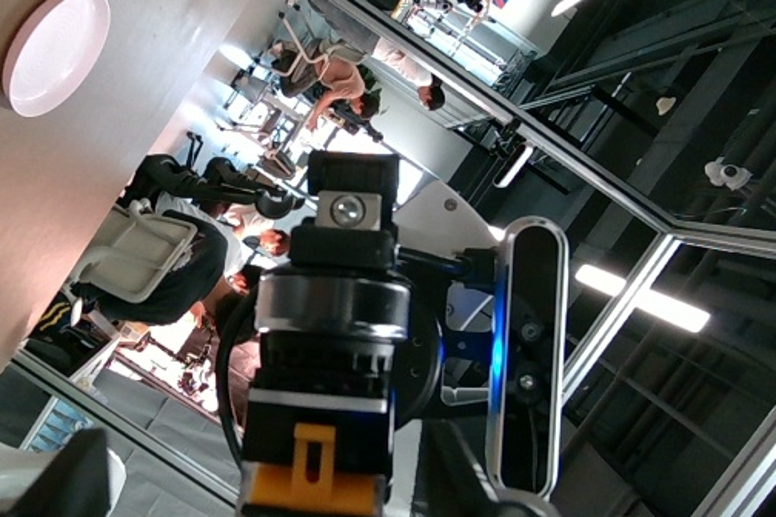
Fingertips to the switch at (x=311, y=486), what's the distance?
My estimate: 2.6 centimeters.
